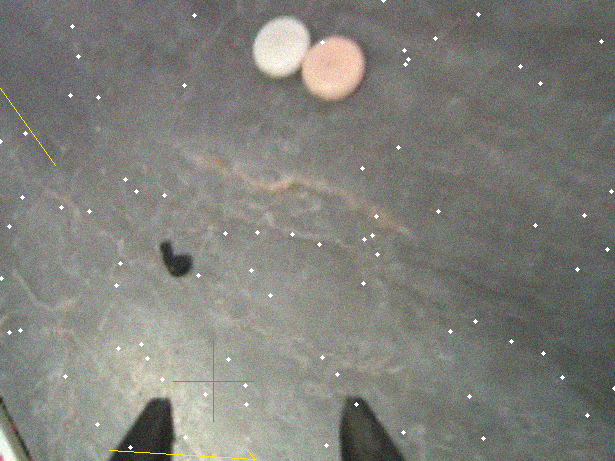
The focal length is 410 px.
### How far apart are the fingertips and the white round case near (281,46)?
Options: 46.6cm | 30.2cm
30.2cm

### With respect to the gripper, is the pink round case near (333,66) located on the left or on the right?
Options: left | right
right

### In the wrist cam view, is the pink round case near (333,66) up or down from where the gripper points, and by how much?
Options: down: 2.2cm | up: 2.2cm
up: 2.2cm

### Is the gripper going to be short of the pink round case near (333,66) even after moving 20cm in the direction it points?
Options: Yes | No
Yes

